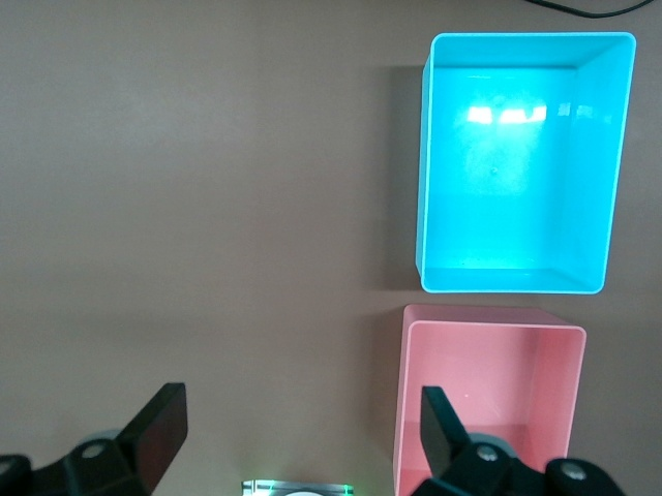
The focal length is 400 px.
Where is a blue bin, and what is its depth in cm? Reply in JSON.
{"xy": [522, 114], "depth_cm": 58.2}
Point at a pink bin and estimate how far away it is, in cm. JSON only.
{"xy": [507, 364], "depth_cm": 64.7}
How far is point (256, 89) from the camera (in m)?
0.581
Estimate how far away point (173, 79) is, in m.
0.581
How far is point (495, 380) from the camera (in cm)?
65.3
